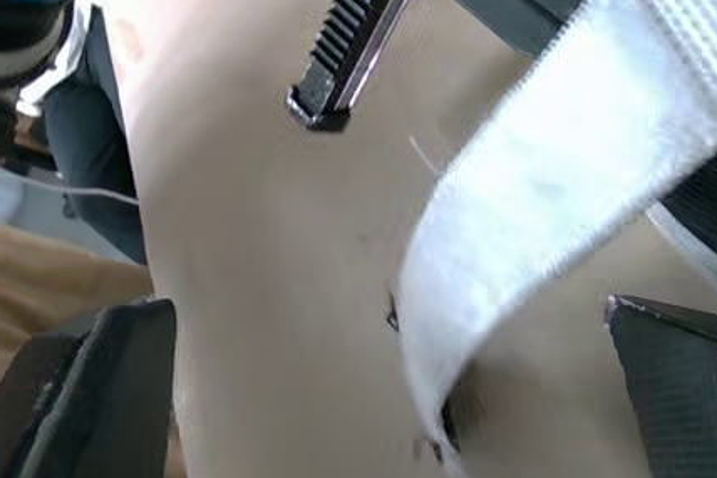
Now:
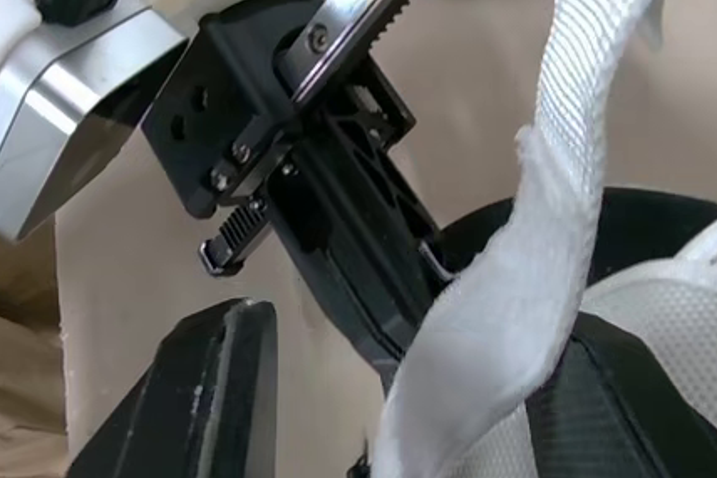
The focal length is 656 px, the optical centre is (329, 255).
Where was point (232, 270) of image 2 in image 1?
[335, 122]
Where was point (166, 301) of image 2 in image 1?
[263, 225]
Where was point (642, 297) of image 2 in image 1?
out of view
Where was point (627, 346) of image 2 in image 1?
on the gripper
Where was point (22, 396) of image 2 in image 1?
hidden
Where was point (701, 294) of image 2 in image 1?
out of view
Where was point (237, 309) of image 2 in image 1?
on the gripper
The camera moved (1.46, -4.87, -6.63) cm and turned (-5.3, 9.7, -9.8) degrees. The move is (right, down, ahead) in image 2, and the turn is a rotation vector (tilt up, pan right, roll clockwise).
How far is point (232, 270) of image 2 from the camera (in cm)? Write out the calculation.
Match in image 1: (335, 122)
Lens distortion: small
Corrected for the turn = (335, 122) rotated by (5.3, -9.7, 9.8) degrees = (251, 49)
Parallax in y = 49 − 270 = -221 px
Pixels from centre = 49 − 255 = -206 px
Depth = (focal length × move down − pixels from centre × move ahead) ÷ parallax = (656 × (-4.87) − (-206) × (-6.63)) ÷ (-221) = (-3194.72 − 1365.78) ÷ (-221) = -4560.5 ÷ (-221) = 20.6 cm
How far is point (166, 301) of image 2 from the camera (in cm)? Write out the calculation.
Match in image 1: (263, 225)
Lens distortion: small
Corrected for the turn = (263, 225) rotated by (5.3, -9.7, 9.8) degrees = (159, 141)
Parallax in y = 141 − 301 = -160 px
Pixels from centre = 141 − 255 = -114 px
Depth = (focal length × move down − pixels from centre × move ahead) ÷ parallax = (656 × (-4.87) − (-114) × (-6.63)) ÷ (-160) = (-3194.72 − 755.82) ÷ (-160) = -3950.54 ÷ (-160) = 24.7 cm
